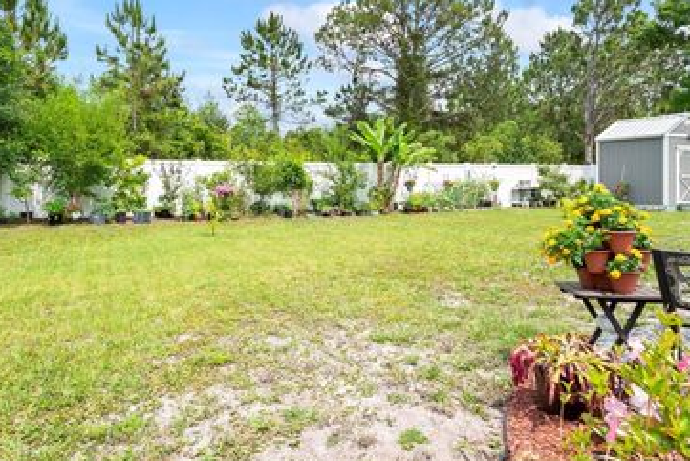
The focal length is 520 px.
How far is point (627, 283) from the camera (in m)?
3.330
